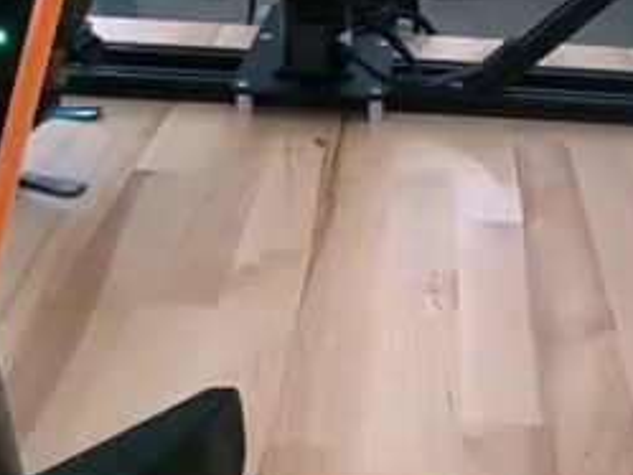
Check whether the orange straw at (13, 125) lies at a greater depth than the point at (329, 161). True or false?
False.

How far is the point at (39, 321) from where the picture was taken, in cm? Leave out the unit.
49.2

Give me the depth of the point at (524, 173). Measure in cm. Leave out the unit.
61.9

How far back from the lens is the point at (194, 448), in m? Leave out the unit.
0.092

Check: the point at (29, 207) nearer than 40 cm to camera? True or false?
False.

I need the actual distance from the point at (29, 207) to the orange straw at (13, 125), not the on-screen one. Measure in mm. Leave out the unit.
368

